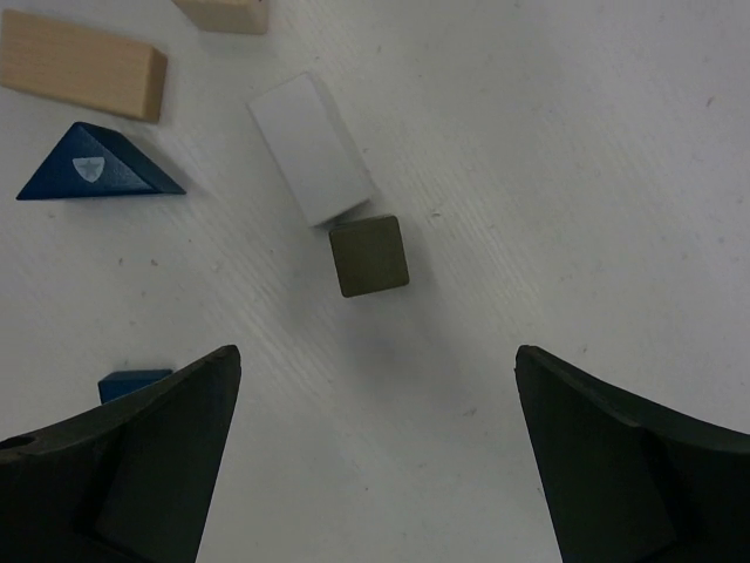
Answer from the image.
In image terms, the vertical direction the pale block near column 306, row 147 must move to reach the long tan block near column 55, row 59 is up.
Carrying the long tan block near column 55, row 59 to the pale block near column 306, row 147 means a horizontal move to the right in the frame.
